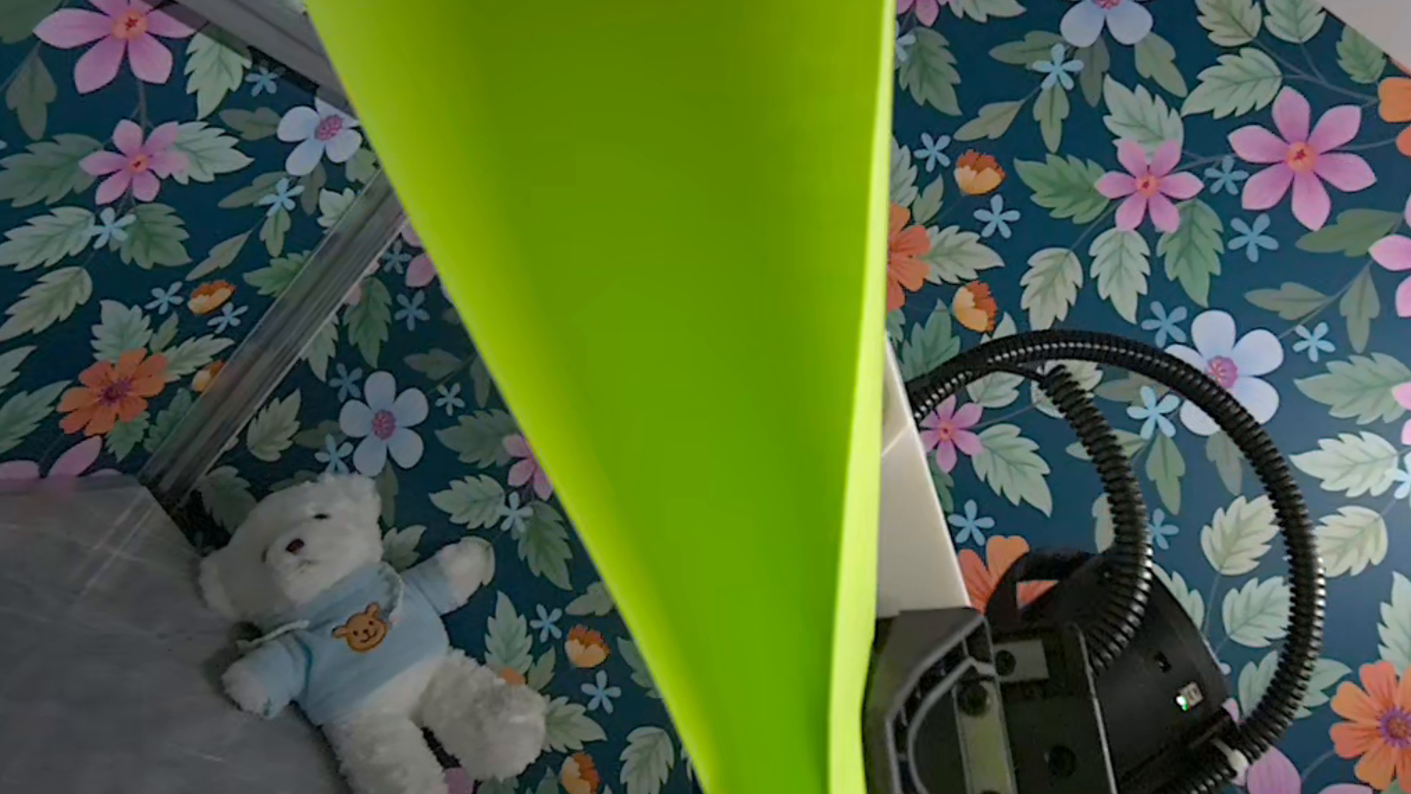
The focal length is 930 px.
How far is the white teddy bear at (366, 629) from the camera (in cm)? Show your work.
Actual size ~ 29.4 cm
Opposite edges: (257, 504), (495, 777)
Size in pixels = sqrt((495 - 257)**2 + (777 - 504)**2) = 362 px
Distance from the camera = focal length * actual size / size in pixels = 930 * 29.4 / 362 = 75.5 cm
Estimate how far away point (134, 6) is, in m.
0.56
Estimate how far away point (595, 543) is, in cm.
10.6
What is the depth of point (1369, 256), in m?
0.71
